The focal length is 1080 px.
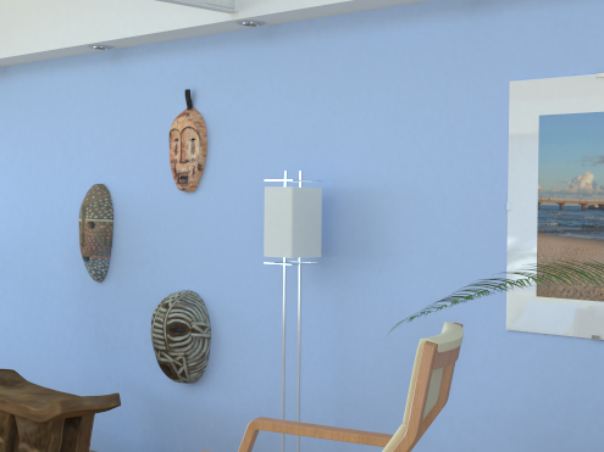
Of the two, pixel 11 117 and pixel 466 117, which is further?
pixel 11 117

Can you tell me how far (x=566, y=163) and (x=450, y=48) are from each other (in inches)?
28.3

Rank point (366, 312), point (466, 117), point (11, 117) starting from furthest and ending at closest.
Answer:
point (11, 117)
point (366, 312)
point (466, 117)

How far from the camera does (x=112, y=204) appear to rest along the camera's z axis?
592 cm

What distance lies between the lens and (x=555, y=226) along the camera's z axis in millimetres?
3886

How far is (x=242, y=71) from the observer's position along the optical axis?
5144 millimetres

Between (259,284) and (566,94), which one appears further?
(259,284)

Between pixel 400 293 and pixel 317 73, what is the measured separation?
106cm

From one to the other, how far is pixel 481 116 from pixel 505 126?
0.12 metres

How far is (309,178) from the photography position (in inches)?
190

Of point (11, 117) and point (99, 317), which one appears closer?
point (99, 317)

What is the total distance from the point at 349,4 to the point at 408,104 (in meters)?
0.48

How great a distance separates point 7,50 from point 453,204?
10.5 feet

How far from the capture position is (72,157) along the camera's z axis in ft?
20.3

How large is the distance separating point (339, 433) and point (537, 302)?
87cm

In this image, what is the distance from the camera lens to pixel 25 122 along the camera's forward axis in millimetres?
6566

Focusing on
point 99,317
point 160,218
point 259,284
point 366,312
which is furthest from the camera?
point 99,317

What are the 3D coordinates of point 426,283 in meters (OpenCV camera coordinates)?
(0.50, 0.23, 4.34)

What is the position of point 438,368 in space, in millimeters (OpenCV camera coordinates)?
(432, 451, 3394)

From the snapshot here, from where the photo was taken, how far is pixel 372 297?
4.55 m

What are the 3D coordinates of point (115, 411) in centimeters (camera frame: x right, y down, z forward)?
(-100, 100, 591)

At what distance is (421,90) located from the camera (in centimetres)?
435

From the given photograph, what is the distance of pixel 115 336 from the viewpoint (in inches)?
233
